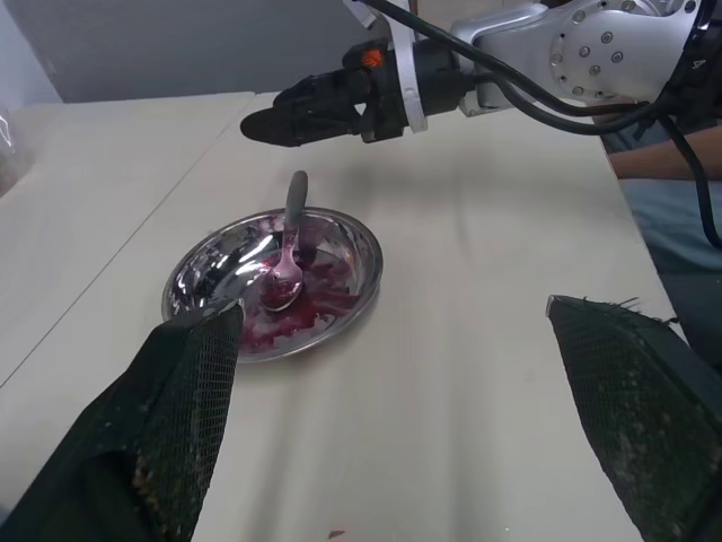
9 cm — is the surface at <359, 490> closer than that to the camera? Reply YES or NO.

NO

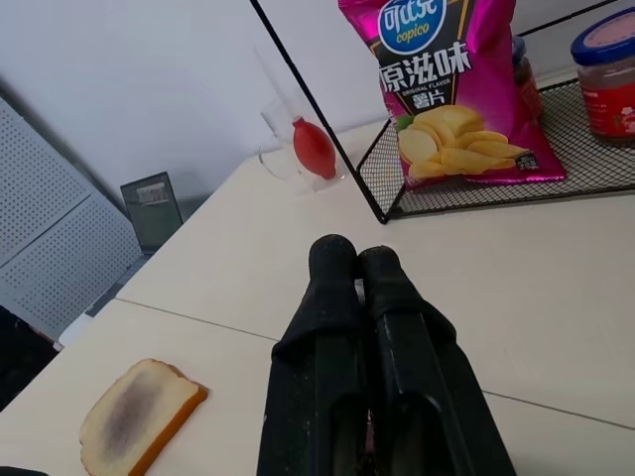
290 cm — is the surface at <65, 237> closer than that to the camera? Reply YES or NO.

YES

